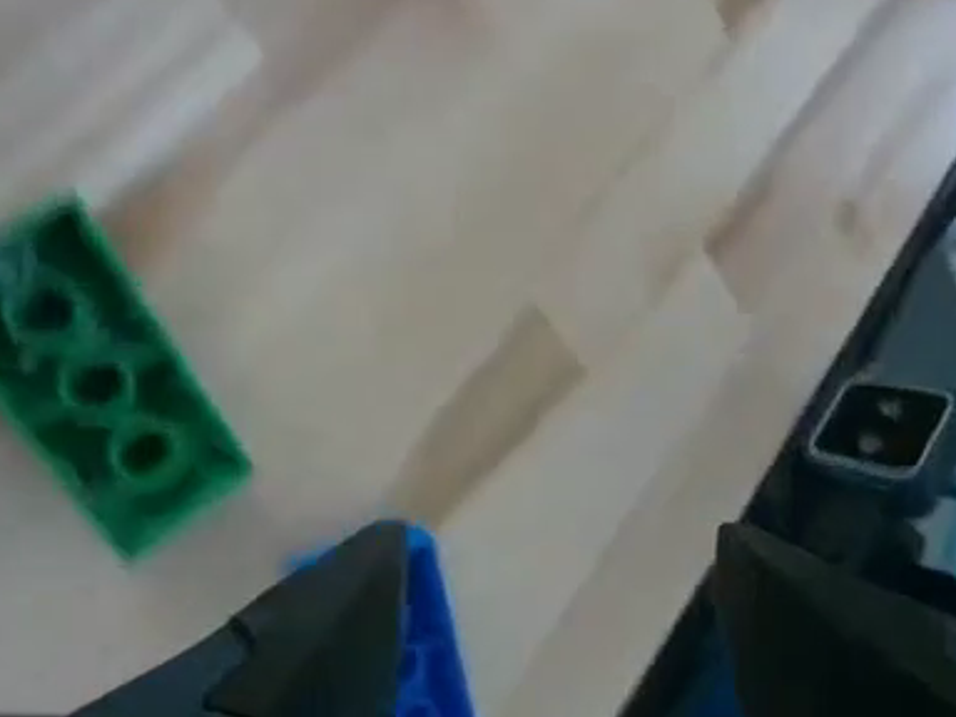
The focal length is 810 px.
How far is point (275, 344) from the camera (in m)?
0.195
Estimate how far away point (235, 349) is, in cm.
18.9
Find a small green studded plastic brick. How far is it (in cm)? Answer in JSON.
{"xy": [75, 414], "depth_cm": 15.1}
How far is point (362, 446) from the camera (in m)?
0.213
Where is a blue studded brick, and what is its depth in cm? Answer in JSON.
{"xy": [419, 670], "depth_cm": 20.7}
